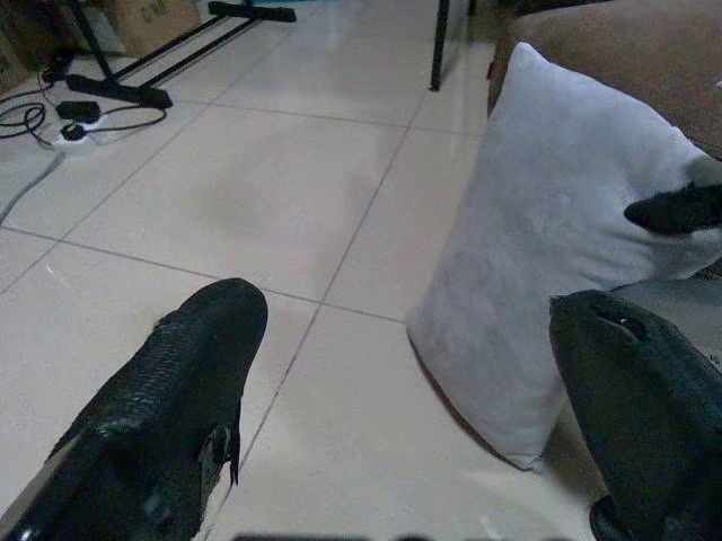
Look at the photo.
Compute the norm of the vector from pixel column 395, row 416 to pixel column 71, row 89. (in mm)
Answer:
1354
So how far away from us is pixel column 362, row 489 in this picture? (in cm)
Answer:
56.9
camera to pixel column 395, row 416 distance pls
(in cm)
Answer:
63.1
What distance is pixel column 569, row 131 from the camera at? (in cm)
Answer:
40.7
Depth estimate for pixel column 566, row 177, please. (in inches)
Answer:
16.0
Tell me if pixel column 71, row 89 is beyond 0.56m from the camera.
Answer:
Yes.
